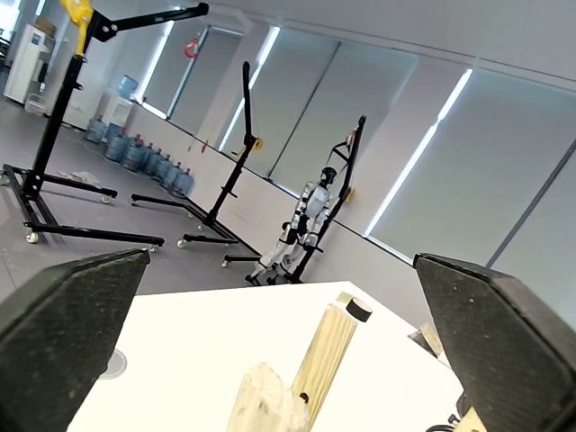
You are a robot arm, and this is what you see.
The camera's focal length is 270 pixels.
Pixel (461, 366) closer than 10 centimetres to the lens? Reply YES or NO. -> YES
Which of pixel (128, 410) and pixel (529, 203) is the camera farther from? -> Pixel (529, 203)
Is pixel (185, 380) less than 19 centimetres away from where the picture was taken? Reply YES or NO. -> NO
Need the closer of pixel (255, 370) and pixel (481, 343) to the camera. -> Pixel (481, 343)
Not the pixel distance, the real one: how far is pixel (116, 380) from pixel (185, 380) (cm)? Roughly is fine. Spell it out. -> Nine centimetres
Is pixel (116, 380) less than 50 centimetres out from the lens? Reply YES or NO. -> YES
